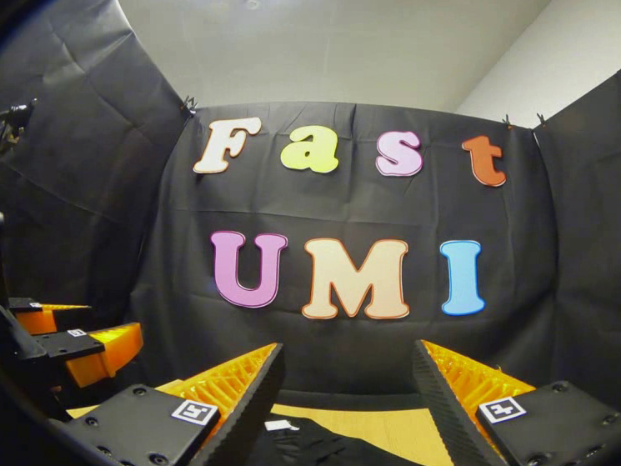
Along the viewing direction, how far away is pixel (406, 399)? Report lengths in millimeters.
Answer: 734 millimeters
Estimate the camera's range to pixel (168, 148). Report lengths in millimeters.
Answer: 1072 millimeters
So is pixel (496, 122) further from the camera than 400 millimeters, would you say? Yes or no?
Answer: yes
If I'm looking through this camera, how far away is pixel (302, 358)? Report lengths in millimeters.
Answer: 817 millimeters
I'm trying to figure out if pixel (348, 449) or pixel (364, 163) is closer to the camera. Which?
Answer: pixel (348, 449)
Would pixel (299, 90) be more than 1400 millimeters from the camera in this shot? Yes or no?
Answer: yes
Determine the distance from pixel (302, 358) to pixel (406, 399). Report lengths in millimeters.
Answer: 401 millimeters
